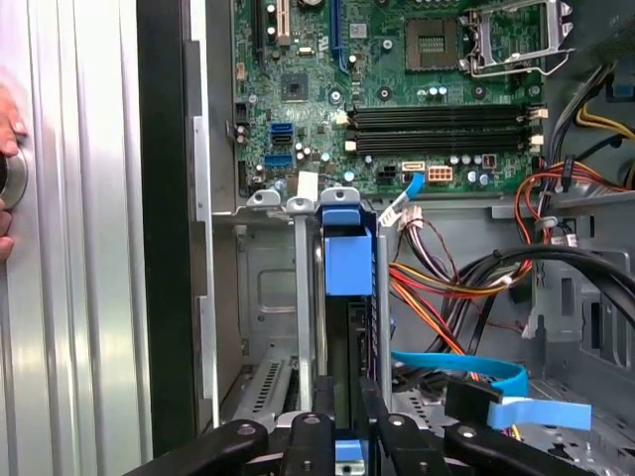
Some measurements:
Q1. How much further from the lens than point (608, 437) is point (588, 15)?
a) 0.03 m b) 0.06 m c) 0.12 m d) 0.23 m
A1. b) 0.06 m

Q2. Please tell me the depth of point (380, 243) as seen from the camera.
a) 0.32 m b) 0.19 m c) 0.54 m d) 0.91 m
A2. b) 0.19 m

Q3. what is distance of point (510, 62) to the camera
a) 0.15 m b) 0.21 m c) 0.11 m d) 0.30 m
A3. d) 0.30 m

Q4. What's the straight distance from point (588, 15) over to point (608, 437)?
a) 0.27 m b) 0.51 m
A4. a) 0.27 m

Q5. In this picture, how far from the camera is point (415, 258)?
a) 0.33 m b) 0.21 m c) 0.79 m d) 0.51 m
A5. a) 0.33 m

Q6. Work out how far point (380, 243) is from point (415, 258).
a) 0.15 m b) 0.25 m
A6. a) 0.15 m

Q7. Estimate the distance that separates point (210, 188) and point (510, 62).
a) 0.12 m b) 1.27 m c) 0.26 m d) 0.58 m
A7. c) 0.26 m

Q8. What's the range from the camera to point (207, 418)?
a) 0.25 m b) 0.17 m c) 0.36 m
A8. b) 0.17 m

